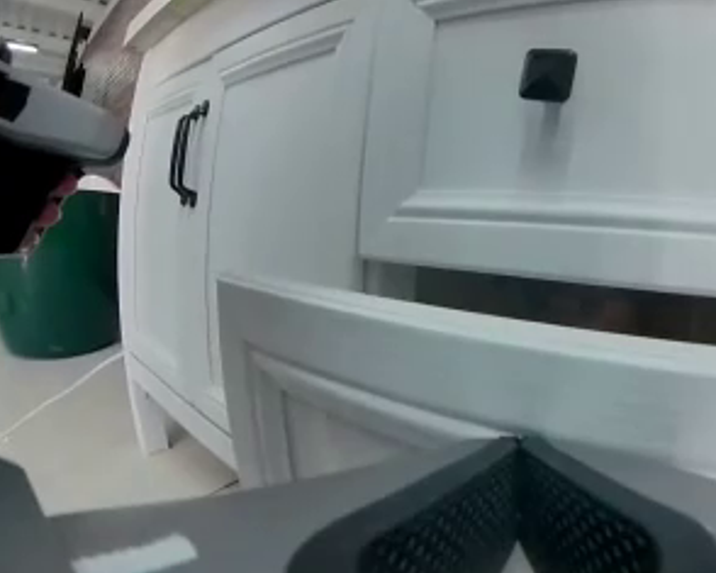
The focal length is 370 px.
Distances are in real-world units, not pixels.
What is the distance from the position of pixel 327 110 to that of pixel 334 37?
0.065 m

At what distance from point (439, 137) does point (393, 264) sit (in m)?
0.095

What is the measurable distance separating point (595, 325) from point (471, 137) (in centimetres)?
14.0

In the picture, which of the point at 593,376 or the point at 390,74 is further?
the point at 390,74

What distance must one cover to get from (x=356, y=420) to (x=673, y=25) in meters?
0.252

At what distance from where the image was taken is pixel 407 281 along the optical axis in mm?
270

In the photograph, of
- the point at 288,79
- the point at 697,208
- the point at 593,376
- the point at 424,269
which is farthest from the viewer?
the point at 288,79

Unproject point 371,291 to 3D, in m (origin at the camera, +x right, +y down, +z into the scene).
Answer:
(0.010, 0.004, 0.284)

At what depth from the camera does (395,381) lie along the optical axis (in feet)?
0.446

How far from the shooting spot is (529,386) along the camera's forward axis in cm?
10.7

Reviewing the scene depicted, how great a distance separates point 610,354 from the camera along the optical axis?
0.299 ft

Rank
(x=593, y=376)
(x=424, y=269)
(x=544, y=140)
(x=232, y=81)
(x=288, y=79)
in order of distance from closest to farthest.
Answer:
1. (x=593, y=376)
2. (x=544, y=140)
3. (x=424, y=269)
4. (x=288, y=79)
5. (x=232, y=81)

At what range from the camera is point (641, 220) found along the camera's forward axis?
142mm

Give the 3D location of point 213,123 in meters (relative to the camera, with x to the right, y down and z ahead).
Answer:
(-0.179, -0.181, 0.435)

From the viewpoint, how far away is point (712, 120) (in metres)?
0.111

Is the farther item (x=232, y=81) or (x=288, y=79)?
(x=232, y=81)

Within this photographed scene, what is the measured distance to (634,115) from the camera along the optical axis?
5.53 inches

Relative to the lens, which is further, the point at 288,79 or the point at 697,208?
the point at 288,79

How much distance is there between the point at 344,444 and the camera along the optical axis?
0.158 metres

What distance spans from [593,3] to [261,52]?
1.070 ft

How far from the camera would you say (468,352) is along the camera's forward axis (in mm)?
118

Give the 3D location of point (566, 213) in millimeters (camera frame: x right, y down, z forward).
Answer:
(107, -39, 170)

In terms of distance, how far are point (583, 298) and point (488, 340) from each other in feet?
0.362
